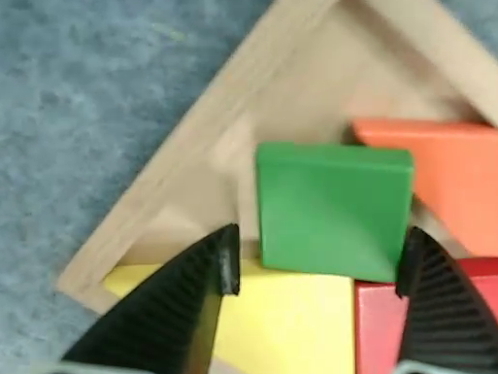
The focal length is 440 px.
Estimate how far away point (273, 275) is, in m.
0.123
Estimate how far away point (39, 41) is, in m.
0.105
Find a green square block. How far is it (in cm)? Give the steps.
Pixel: (330, 201)
Endpoints: (257, 205), (409, 217)
Size in pixels = √((409 - 257)² + (217 - 205)²) = 152 px
Physical size ≈ 3.8 cm
Depth = focal length × physical size / size in pixels = 440 × 3.8 / 152 = 11.0 cm
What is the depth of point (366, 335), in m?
0.126
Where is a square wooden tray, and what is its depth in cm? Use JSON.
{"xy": [235, 100], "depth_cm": 10.4}
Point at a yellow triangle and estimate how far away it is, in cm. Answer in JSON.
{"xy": [282, 323], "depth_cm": 12.8}
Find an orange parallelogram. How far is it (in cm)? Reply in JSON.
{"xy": [477, 182], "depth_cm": 10.8}
